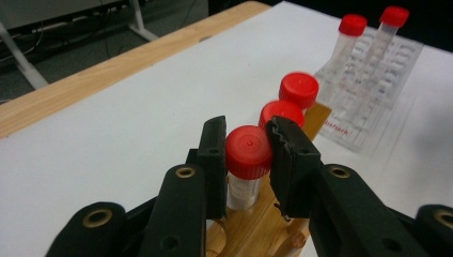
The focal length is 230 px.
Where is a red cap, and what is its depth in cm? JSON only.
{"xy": [249, 152], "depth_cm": 8.1}
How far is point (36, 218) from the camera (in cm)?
20.0
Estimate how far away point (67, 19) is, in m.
1.751
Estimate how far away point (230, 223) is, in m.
0.119
